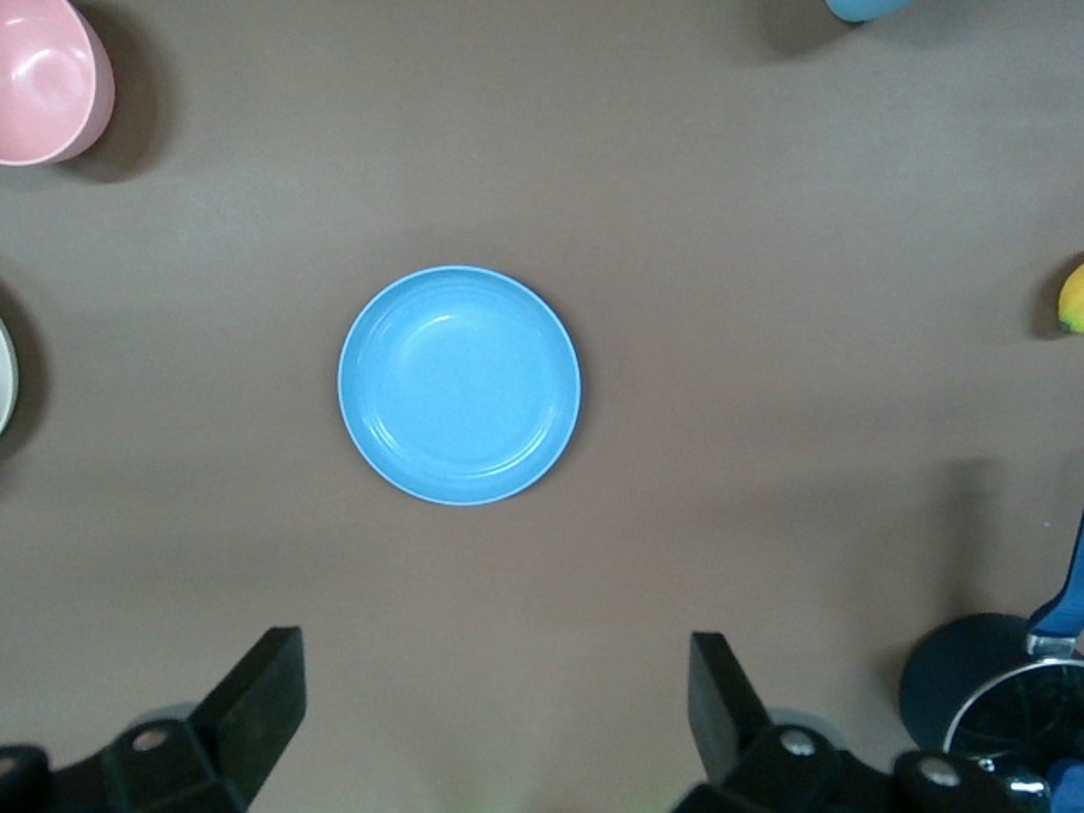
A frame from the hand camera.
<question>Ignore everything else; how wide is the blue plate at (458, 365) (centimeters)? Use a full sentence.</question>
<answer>Width-wise, the blue plate at (458, 365) comes in at 20.0 centimetres.</answer>
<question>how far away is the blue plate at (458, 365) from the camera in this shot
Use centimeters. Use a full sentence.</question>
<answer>The z-distance from the camera to the blue plate at (458, 365) is 55.3 centimetres.</answer>
